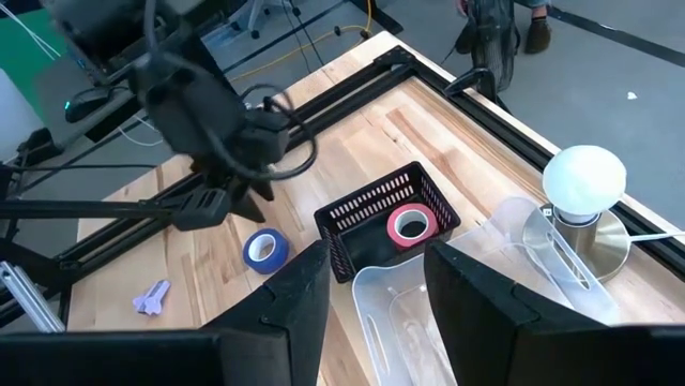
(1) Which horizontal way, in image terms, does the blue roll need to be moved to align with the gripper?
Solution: Right.
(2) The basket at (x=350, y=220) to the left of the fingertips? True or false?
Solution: True.
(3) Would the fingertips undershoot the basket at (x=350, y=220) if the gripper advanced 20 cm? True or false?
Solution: True.
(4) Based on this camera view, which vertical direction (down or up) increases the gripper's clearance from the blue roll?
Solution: Up.
